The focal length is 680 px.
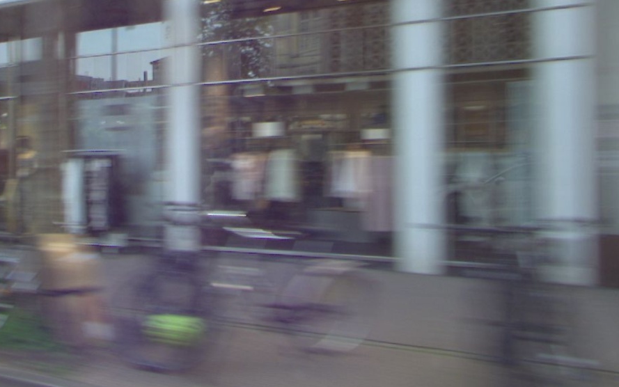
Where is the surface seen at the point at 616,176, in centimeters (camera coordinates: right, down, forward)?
(336, -21, 846)

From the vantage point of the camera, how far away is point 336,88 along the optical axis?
756 inches

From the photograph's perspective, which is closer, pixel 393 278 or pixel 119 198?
pixel 393 278

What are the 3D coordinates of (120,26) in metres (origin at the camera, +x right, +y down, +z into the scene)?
(-3.24, -2.75, 11.27)

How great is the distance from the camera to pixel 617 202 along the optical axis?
8.51 meters

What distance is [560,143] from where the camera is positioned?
8644mm

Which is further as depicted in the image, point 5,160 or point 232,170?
point 5,160

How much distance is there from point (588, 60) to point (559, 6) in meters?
0.70

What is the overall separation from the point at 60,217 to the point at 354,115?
1407 centimetres

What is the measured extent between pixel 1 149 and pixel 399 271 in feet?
32.3

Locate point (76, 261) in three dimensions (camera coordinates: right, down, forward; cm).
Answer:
(-191, 55, 544)

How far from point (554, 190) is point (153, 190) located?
561 cm

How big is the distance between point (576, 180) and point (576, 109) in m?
0.79

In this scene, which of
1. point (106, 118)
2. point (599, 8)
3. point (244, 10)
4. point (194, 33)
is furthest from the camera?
point (244, 10)

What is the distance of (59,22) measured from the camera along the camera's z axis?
5380 mm

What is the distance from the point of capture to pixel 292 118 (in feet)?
65.4

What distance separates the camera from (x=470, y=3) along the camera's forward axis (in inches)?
576

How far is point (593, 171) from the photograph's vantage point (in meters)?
8.60

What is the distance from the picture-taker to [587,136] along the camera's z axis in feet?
27.6

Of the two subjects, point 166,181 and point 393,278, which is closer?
point 393,278

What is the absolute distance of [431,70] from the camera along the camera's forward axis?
9.07 metres

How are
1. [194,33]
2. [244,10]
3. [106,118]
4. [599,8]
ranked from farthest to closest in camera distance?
[244,10]
[106,118]
[194,33]
[599,8]

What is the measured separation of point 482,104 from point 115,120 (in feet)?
39.4
